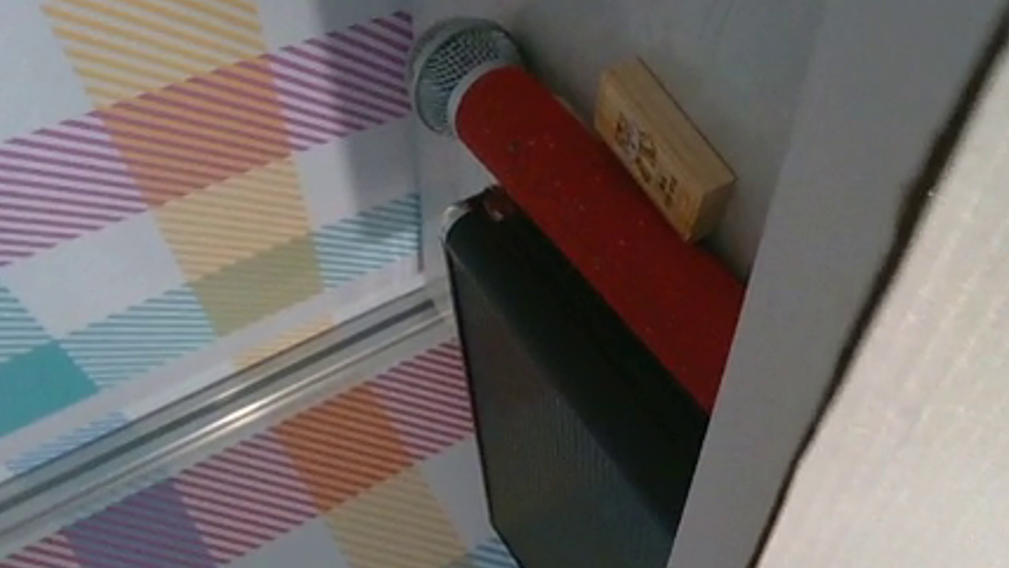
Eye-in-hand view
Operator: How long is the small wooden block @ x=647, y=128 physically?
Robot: about 0.064 metres
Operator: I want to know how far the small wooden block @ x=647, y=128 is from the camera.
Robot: about 0.309 metres
